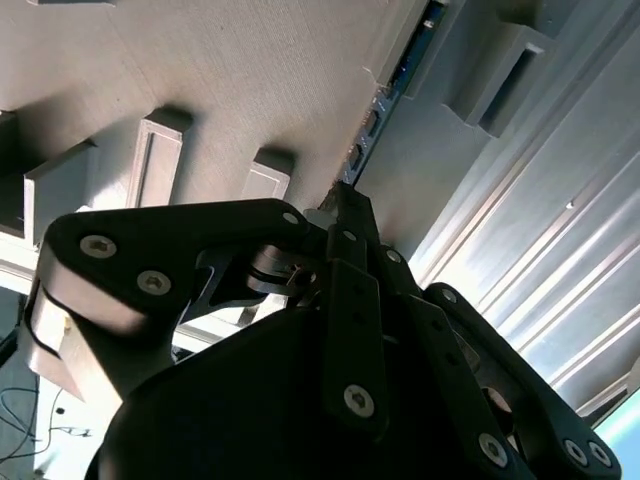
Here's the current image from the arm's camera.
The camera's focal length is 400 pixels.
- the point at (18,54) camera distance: 15.8 cm.
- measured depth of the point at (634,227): 19.4 cm.
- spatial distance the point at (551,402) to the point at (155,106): 17.3 cm.
